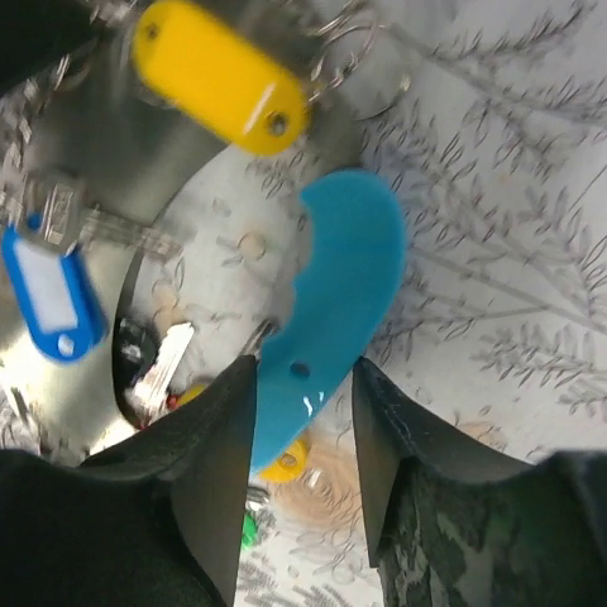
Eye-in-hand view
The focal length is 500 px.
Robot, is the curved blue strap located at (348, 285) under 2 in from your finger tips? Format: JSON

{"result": true}

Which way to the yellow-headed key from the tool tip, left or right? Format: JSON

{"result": "left"}

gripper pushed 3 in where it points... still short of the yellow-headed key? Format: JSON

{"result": false}

